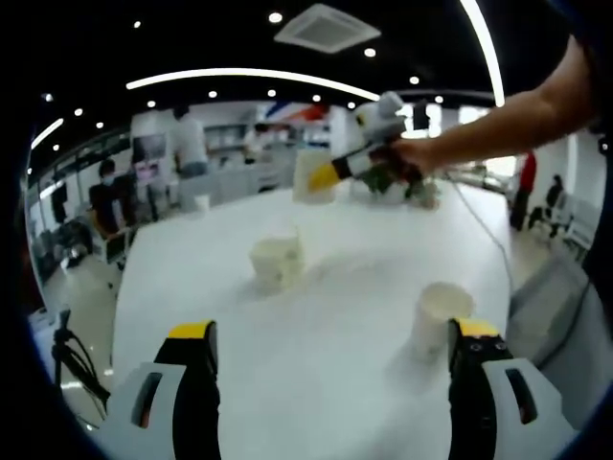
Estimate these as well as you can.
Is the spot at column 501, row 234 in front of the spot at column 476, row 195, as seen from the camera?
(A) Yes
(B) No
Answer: (A)
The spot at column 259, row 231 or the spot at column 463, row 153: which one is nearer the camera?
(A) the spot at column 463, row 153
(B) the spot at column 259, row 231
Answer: (A)
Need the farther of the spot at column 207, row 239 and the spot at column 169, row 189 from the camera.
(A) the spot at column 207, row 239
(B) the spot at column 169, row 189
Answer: (B)
